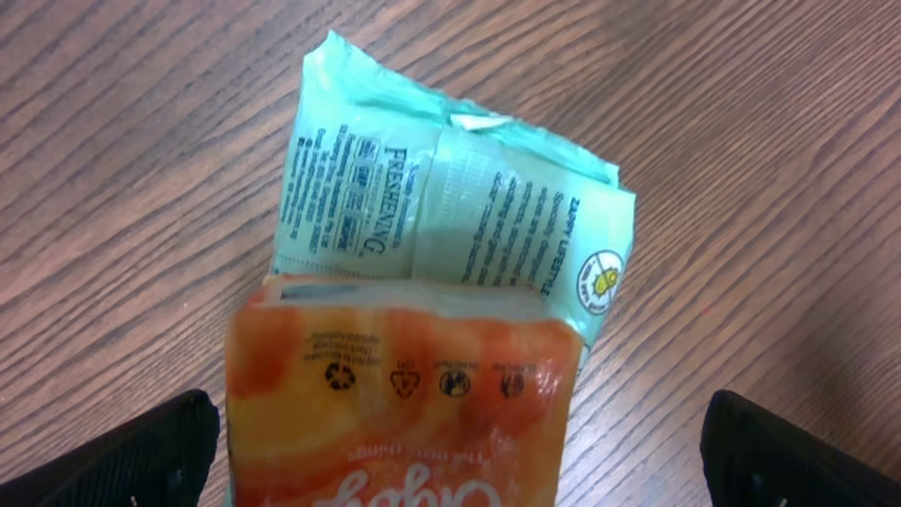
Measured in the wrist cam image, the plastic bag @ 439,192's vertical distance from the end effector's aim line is 4.5 centimetres up.
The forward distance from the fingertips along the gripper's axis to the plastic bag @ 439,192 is 1.0 centimetres.
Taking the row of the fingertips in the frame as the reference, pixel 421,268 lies above it.
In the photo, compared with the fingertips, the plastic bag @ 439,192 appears higher.
